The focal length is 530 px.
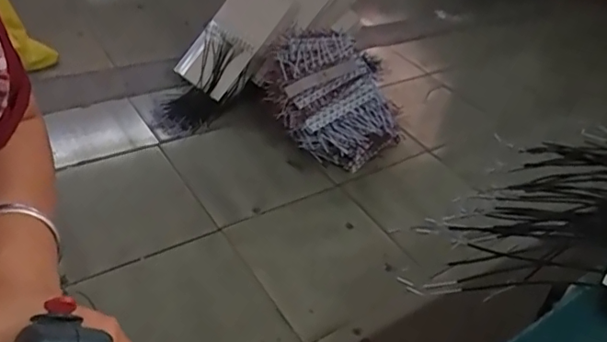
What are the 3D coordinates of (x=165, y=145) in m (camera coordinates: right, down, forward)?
(-0.462, -0.084, 1.762)

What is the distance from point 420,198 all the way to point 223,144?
707mm

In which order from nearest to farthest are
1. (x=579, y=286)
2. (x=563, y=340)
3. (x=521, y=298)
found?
(x=563, y=340) → (x=579, y=286) → (x=521, y=298)

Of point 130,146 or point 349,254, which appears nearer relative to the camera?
point 349,254

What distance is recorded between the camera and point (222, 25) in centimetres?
207.5

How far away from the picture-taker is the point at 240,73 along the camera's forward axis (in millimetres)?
2010

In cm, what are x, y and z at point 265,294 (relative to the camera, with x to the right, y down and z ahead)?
(-9.4, 30.5, 130.3)

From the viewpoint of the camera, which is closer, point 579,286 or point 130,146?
point 579,286

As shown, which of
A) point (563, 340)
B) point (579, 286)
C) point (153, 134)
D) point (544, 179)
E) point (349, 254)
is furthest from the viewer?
point (153, 134)

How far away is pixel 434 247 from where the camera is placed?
132.1 cm

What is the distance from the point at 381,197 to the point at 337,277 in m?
0.309

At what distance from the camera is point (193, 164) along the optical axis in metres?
1.668

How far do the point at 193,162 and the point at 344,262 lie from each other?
0.596m

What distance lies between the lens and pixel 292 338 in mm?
1223

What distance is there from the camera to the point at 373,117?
1748 millimetres

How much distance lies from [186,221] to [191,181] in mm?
149

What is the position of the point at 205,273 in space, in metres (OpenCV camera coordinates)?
(-0.248, 0.260, 1.339)

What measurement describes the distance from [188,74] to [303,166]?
2.129ft

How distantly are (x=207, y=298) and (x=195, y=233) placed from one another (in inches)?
9.94

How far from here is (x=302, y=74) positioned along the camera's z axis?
1.771 meters

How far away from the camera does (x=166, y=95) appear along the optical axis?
1.986 metres

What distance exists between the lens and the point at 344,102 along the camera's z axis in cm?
173.2
